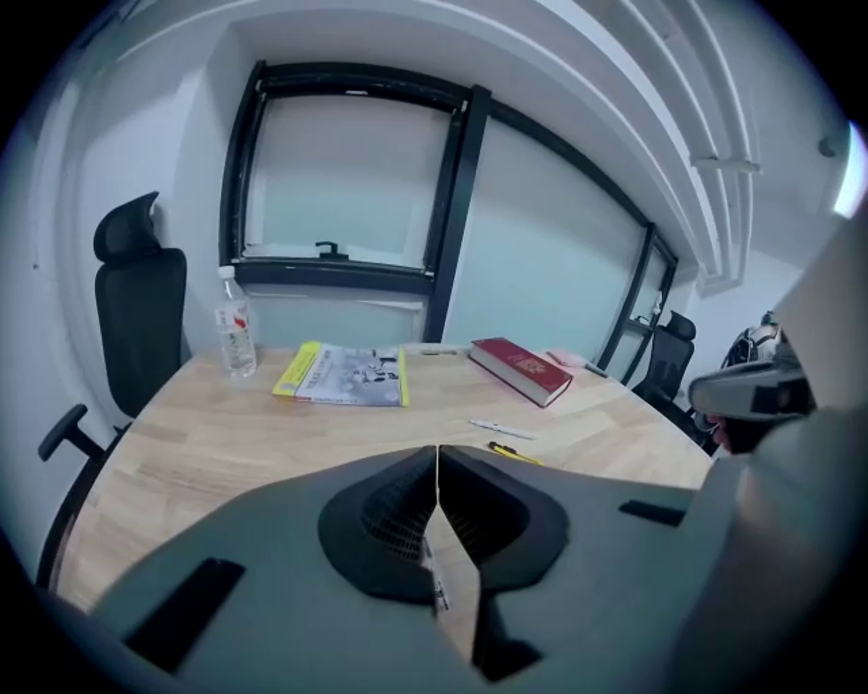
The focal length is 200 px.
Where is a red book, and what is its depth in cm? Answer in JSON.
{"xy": [537, 380], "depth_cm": 47.2}
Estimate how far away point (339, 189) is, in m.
0.660
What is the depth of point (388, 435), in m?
0.318
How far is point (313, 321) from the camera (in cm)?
86.9
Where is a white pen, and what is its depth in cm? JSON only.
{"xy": [478, 423], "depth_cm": 37.5}
